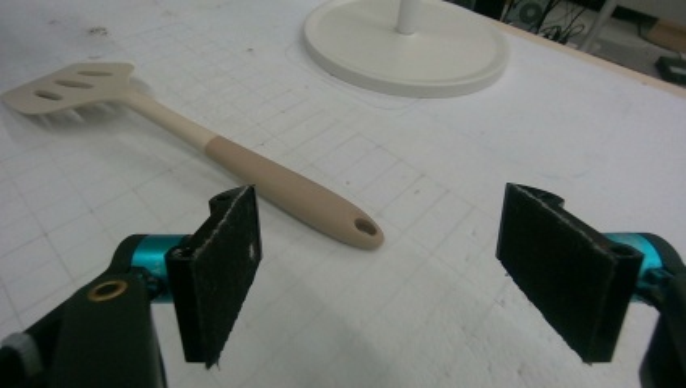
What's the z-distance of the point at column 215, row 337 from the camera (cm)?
About 7.2 centimeters
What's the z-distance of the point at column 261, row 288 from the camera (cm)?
About 17.6 centimeters
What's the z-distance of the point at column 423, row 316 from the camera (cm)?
About 17.1 centimeters
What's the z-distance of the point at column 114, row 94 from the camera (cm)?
About 23.7 centimeters
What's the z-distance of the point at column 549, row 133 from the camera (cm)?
About 27.4 centimeters
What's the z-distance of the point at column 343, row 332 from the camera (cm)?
About 16.4 centimeters
